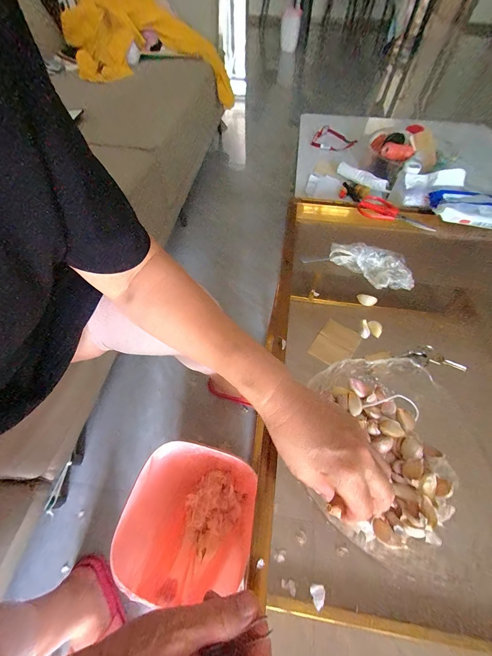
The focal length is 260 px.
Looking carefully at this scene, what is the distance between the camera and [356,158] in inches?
32.20

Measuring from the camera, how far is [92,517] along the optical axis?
24.19 inches

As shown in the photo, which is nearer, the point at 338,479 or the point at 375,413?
the point at 338,479

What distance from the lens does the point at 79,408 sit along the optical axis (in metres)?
0.58

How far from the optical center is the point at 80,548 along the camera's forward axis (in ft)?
1.92

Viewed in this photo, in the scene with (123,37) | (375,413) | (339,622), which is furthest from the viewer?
(123,37)

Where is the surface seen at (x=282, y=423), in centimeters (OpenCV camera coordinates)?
(3.2, 8.5, 22.9)

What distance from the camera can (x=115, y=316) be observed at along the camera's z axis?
1.155 ft

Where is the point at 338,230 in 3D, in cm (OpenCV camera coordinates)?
(24.2, -25.5, 66.9)

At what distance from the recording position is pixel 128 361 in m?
0.78

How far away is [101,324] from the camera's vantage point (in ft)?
1.17

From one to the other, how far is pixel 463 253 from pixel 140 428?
94.6 cm

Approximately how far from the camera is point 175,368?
783 mm

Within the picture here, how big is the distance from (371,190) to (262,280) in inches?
16.89

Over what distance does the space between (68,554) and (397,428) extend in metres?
0.74

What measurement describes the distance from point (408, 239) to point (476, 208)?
0.13 meters

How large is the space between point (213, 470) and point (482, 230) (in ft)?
2.59

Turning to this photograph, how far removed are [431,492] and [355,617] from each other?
0.48m

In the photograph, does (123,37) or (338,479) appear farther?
(123,37)

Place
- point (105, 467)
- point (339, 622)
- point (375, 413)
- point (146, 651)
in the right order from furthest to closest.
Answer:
point (105, 467) > point (339, 622) > point (375, 413) > point (146, 651)

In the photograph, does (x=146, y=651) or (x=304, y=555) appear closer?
(x=146, y=651)

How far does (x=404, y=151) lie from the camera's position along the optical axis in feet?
2.14

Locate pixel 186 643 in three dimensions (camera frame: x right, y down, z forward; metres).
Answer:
(-0.039, 0.207, 0.169)
